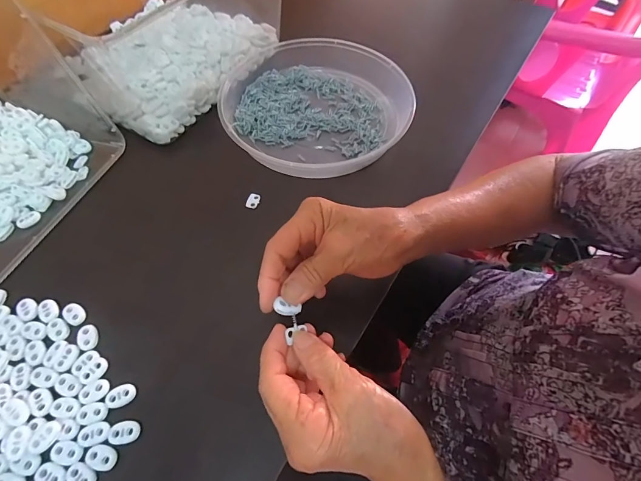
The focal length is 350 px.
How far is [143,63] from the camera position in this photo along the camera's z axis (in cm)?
44.6

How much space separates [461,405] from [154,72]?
512mm

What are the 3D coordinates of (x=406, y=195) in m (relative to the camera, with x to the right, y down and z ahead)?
(0.107, -0.056, 0.427)

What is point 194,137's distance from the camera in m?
0.44

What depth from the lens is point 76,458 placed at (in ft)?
0.84

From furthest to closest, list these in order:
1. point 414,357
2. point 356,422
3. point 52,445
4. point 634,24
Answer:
point 634,24 > point 414,357 > point 52,445 > point 356,422

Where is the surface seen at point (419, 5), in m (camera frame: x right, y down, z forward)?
(0.183, -0.432, 0.633)

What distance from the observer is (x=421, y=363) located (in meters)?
0.41

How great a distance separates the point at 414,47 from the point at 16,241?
0.64m

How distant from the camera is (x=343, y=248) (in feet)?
0.80

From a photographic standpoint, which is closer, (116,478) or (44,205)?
(116,478)

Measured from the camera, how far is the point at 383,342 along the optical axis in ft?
2.56

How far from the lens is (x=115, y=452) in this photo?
10.21 inches

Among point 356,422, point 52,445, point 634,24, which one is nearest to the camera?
point 356,422

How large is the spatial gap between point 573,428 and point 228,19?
0.62 meters

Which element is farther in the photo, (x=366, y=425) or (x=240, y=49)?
(x=240, y=49)

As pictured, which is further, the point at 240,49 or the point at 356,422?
the point at 240,49

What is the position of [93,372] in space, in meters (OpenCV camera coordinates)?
(-0.188, 0.110, 0.287)

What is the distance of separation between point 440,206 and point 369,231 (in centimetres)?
7.3

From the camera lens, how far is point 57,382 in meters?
0.28

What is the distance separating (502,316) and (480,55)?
0.44 metres

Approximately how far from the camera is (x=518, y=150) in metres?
1.52

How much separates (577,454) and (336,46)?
503mm
